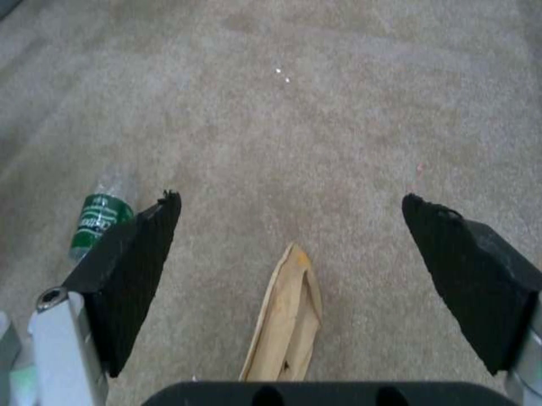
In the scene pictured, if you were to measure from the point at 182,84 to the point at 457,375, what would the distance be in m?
0.523

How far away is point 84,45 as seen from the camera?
0.598m

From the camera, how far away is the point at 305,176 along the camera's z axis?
0.401 m

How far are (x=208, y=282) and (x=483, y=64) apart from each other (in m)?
0.546

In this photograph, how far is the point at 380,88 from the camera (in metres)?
0.475

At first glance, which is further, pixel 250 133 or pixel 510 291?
pixel 250 133

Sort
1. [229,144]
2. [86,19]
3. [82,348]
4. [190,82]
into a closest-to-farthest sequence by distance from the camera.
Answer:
1. [82,348]
2. [229,144]
3. [190,82]
4. [86,19]

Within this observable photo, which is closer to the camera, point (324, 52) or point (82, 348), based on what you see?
point (82, 348)

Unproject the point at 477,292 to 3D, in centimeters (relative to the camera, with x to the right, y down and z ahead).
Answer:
(6.4, 2.1, 8.5)

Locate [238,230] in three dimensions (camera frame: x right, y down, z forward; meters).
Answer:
(-0.044, 0.026, 0.369)

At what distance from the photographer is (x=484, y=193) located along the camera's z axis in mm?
369

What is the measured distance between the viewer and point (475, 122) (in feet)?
1.403

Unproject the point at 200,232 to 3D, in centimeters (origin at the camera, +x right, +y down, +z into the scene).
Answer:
(-9.5, 2.8, 37.1)

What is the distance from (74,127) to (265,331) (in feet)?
1.487

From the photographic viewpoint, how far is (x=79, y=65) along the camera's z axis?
56.6 cm

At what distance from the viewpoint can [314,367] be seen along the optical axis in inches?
11.40

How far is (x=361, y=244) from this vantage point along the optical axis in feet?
1.143

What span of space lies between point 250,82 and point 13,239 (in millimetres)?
403

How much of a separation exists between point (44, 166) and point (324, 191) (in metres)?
0.447

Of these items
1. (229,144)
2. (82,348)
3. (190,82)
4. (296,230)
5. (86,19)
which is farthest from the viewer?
(86,19)

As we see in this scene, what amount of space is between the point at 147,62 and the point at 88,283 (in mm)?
575

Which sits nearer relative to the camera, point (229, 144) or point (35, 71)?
point (229, 144)

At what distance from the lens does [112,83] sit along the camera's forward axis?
0.531 m
